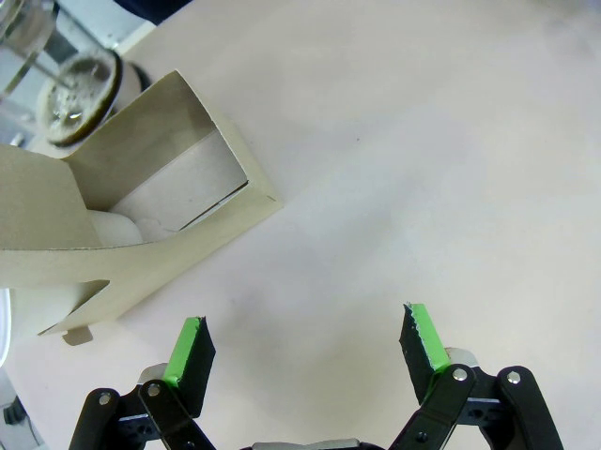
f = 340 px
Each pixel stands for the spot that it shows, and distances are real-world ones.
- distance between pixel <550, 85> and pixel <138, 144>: 34.2 centimetres
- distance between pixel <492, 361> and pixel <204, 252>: 23.0 centimetres
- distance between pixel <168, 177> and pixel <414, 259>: 19.9 centimetres
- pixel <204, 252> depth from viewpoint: 23.7 centimetres
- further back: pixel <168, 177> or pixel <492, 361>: pixel <168, 177>
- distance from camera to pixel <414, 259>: 23.0 centimetres
